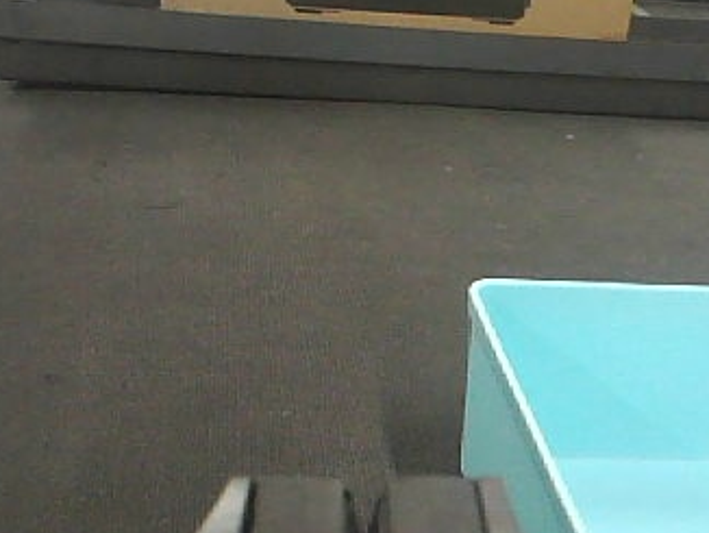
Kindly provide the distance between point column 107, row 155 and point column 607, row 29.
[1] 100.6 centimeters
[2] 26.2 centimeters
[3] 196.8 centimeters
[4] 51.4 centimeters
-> 4
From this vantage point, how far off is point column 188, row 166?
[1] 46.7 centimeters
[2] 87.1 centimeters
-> 2
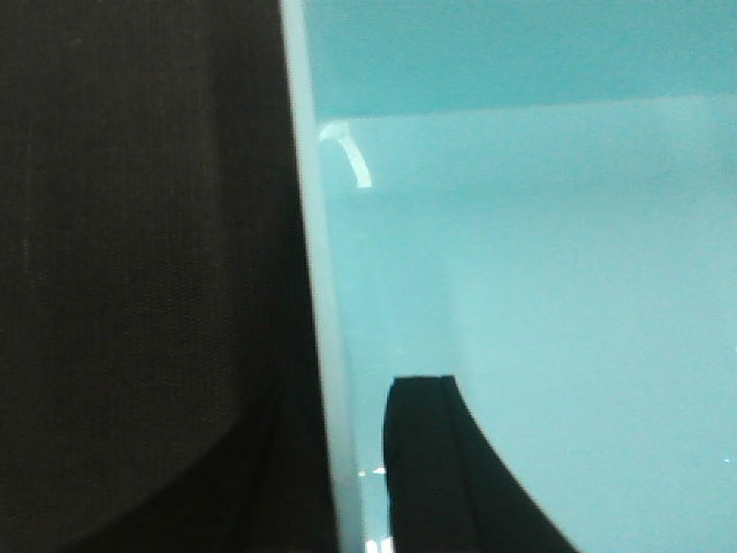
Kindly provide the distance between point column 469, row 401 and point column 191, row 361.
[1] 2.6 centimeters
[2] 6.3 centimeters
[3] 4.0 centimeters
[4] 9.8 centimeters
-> 4
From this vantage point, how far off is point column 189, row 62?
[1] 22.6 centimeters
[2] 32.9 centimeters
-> 1
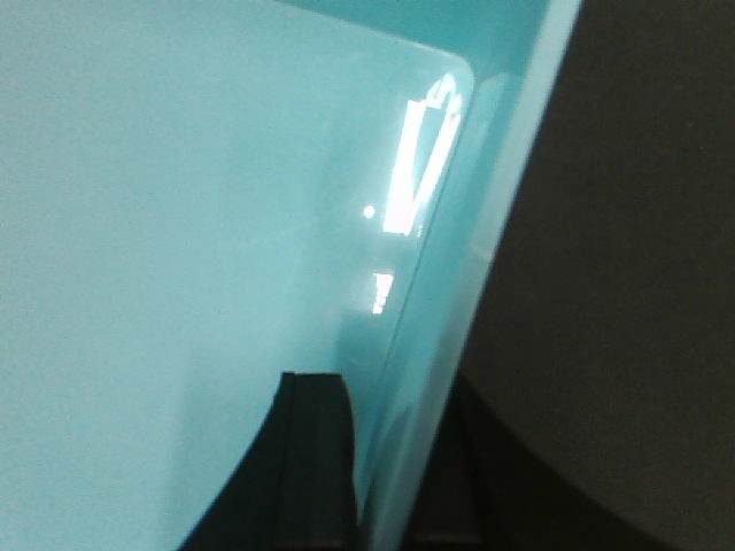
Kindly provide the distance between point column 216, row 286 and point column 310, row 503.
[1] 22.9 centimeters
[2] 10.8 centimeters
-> 2
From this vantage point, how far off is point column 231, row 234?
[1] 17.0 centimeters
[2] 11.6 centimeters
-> 1
